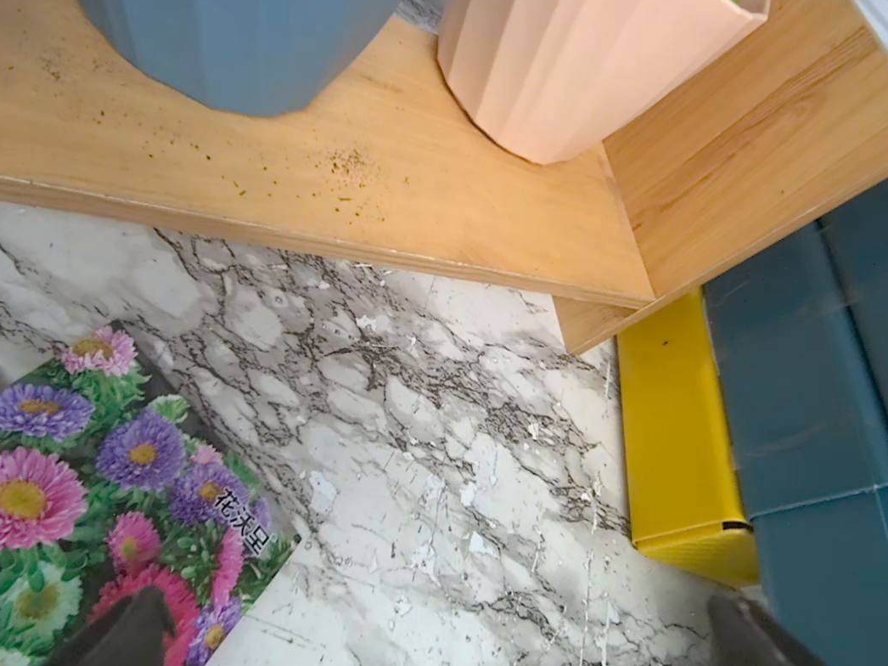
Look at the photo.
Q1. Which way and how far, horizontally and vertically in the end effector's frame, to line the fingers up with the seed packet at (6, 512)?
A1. Left by 133 millimetres; down by 48 millimetres

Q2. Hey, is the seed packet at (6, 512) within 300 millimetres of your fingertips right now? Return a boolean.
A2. True

